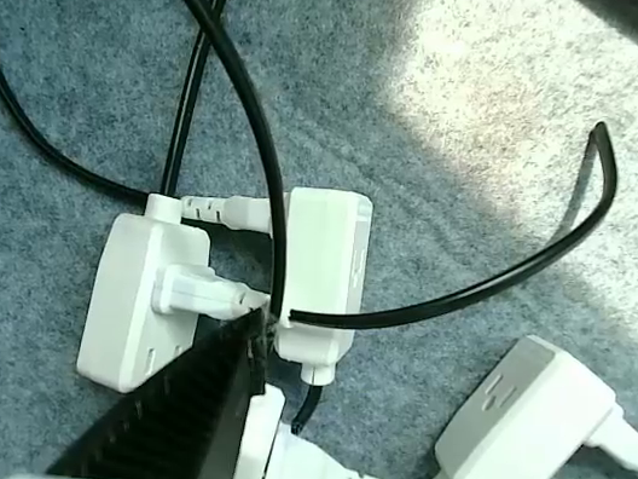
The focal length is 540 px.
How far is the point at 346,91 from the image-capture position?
0.562ft

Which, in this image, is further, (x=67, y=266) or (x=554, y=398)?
(x=67, y=266)

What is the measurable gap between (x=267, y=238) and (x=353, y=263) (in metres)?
0.039

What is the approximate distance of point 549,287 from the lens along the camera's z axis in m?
0.173

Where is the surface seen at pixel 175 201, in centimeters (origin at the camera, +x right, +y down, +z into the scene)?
(-4.2, -1.1, 15.9)

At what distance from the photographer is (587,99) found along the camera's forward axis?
0.170 m

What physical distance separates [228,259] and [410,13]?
9.4cm

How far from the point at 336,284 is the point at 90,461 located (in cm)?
7.6

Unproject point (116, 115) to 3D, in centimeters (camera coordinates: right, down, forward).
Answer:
(-6.5, -4.0, 17.4)

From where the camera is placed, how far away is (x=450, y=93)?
0.170 m

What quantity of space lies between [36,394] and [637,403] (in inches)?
7.64

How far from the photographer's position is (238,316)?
0.143 m

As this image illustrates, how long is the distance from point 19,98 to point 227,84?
68 millimetres

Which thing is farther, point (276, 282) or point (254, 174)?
point (254, 174)

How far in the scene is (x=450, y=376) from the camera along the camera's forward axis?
0.175m

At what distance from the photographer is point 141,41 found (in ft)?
0.566

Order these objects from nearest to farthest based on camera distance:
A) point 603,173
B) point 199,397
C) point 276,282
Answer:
point 199,397 → point 276,282 → point 603,173

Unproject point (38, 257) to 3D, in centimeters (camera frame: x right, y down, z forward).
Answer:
(-9.3, 0.6, 17.8)

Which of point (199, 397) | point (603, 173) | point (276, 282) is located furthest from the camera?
point (603, 173)

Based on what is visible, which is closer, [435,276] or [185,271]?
[185,271]

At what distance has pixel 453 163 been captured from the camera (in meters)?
0.172

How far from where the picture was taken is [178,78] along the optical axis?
0.173 meters

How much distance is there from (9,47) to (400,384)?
16.6cm
